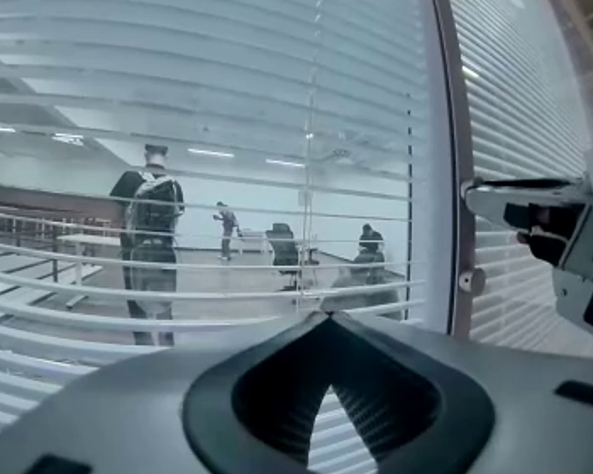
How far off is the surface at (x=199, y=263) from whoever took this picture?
approximately 193 mm
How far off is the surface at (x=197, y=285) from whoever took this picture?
approximately 193 mm
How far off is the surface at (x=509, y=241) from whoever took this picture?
approximately 312 mm
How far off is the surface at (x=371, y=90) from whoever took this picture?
approximately 218 mm
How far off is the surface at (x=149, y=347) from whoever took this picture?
approximately 179 mm
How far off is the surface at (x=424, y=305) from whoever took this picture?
approximately 257 mm
